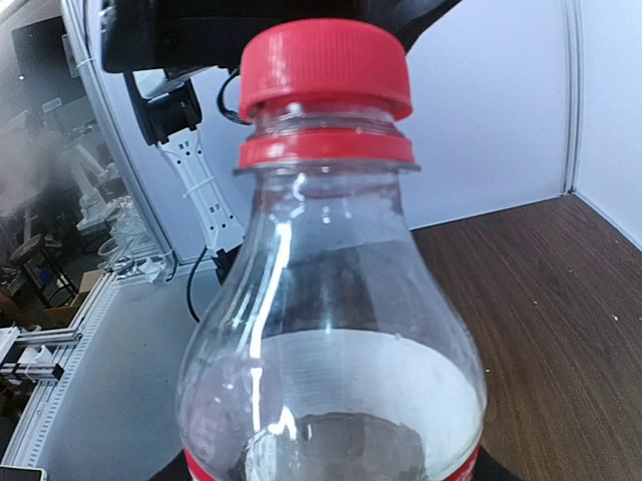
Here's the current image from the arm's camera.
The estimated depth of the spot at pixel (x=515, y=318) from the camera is 17.7 inches.
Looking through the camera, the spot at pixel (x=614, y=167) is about 21.1 inches away.
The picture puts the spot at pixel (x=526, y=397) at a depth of 13.6 inches.
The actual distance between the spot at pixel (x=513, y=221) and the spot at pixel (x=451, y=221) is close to 5.3 inches.
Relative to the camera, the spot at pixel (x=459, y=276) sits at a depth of 21.9 inches.
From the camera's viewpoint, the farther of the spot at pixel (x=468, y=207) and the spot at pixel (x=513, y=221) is the spot at pixel (x=468, y=207).
